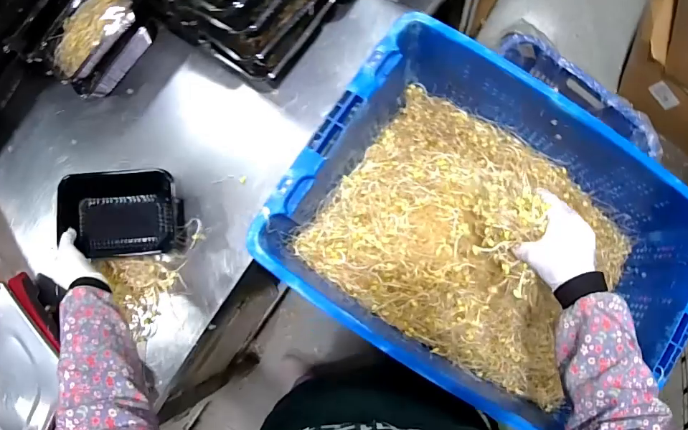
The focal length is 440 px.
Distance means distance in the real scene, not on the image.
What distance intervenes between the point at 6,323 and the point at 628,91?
6.089ft

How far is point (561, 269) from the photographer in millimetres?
461

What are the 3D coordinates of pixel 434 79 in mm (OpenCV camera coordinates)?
(150, -223, 700)

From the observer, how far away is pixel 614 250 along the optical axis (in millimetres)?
731

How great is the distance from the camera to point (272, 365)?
4.677 ft

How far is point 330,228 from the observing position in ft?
2.164

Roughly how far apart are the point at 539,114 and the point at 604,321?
309 mm

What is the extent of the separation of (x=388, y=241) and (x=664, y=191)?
1.394ft

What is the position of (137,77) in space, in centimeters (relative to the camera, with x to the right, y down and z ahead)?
(-37.0, -23.7, 69.6)

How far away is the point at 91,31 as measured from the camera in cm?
57.9

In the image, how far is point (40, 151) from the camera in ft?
2.338

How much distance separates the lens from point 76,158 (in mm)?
693

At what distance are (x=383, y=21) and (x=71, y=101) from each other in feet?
1.979

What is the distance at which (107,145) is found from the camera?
2.239 feet

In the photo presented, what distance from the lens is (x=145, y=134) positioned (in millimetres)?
676

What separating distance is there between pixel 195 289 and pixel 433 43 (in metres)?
0.499

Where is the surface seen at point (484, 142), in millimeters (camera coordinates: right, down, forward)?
(230, -116, 694)

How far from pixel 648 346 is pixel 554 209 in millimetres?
282
